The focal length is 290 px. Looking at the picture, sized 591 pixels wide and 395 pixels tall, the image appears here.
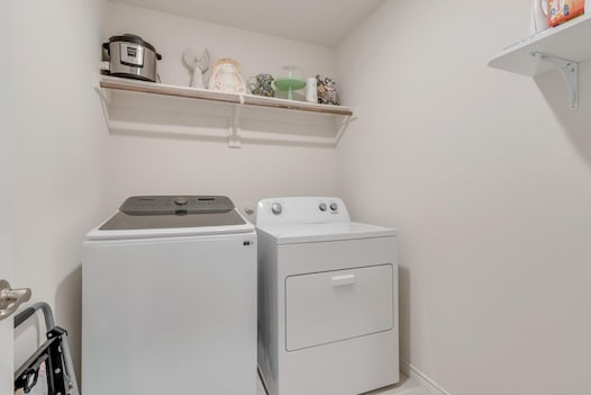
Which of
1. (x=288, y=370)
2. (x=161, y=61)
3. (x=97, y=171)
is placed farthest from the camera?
(x=161, y=61)

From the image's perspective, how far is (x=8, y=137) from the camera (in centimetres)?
60

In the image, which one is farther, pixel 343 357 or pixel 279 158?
pixel 279 158

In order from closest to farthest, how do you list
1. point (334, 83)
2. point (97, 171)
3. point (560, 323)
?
point (560, 323)
point (97, 171)
point (334, 83)

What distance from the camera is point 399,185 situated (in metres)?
1.85

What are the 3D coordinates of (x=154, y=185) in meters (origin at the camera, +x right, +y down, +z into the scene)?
(-1.02, -0.09, 2.08)

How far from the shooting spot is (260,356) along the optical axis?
1.82m

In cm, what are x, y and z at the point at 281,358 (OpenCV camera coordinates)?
(-7, 80, 143)

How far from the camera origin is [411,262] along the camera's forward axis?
1.76 meters

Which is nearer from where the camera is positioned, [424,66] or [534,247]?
[534,247]

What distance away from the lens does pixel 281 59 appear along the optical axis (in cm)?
245

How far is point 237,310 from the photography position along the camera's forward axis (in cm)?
133

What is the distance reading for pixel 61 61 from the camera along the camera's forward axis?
3.99ft

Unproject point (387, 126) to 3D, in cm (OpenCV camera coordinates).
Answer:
(63, -49, 196)

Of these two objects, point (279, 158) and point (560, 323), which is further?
point (279, 158)

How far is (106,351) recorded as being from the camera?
116 centimetres

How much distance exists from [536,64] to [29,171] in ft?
6.04

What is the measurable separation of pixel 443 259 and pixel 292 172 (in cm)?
136

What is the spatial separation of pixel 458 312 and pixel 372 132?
1.28 meters

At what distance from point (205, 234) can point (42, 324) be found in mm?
667

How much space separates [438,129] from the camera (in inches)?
61.8

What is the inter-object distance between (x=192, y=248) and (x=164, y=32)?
1750mm

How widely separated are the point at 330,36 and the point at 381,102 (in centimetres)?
88
